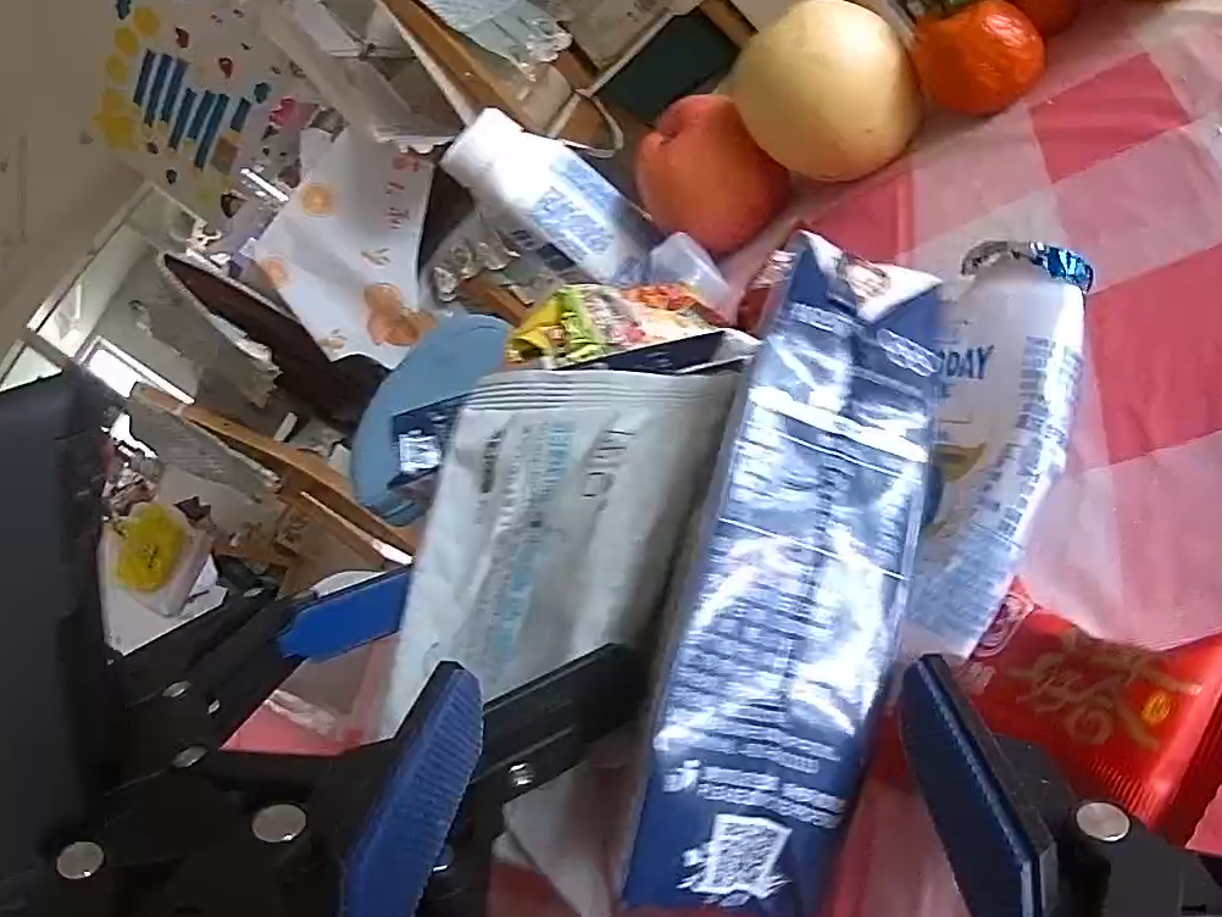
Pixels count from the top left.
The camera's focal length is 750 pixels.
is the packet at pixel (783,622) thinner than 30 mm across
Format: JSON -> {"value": false}
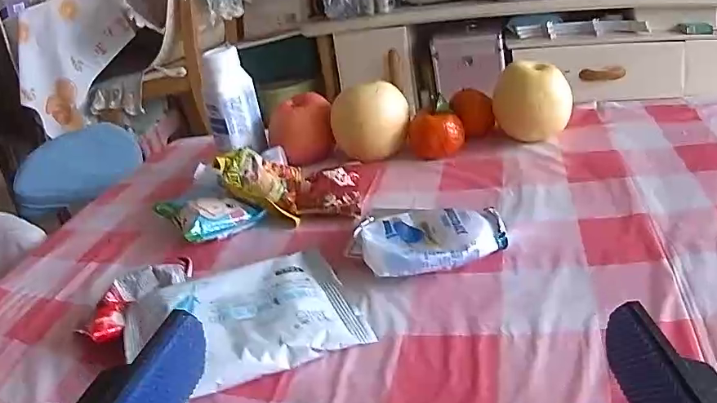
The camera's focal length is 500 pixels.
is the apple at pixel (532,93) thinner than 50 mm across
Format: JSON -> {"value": false}
